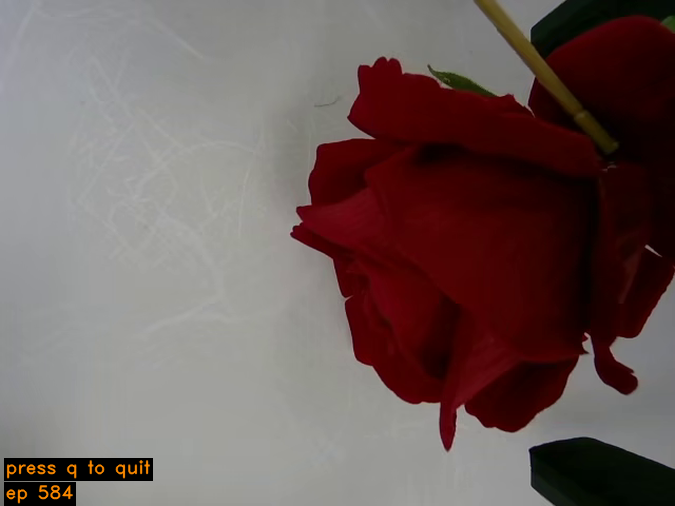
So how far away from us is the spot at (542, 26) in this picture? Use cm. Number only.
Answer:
9.0
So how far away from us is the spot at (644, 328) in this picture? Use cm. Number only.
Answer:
13.1
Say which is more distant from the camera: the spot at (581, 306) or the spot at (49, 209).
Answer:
spot at (49, 209)
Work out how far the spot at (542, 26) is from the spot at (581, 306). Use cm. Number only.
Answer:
6.1
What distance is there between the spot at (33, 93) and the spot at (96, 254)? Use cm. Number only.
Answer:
5.3
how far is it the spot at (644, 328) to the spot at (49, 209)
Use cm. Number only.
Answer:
19.2
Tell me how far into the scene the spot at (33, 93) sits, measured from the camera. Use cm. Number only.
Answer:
12.6
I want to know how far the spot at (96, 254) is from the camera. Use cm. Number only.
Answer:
12.8
